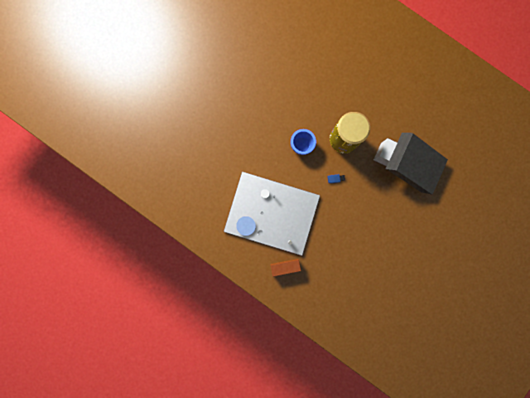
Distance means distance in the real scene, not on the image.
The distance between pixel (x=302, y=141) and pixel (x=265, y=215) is 7.5 in.
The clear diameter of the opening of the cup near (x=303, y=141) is 1.8 in.
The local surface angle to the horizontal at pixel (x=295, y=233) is 0°.
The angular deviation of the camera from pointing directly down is 4°.
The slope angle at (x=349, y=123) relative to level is 0°.
